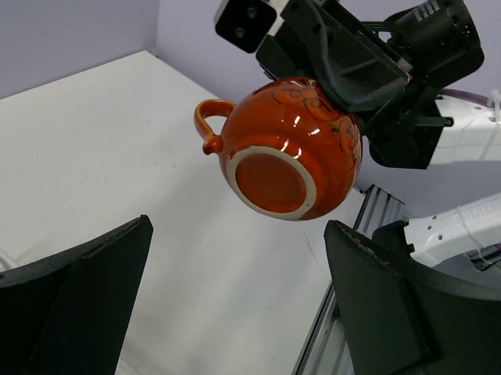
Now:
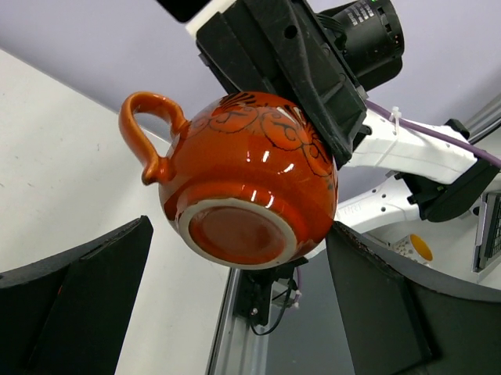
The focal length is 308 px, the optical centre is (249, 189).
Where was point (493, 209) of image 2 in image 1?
out of view
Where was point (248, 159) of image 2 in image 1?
moved
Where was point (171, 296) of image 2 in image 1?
[274, 280]
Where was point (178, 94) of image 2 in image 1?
hidden
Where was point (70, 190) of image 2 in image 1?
[202, 173]
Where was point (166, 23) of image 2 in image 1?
hidden
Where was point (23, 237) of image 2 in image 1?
[162, 204]
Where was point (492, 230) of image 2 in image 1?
out of view
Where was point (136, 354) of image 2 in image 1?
[235, 322]
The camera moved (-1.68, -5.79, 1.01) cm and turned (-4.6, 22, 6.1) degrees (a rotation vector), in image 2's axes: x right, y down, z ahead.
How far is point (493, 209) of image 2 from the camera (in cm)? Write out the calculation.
In image 1: out of view, so can't triangulate
Depth ~ 55.4 cm
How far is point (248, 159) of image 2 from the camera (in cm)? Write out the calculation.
In image 1: it moved, so can't triangulate
Depth ~ 11.1 cm
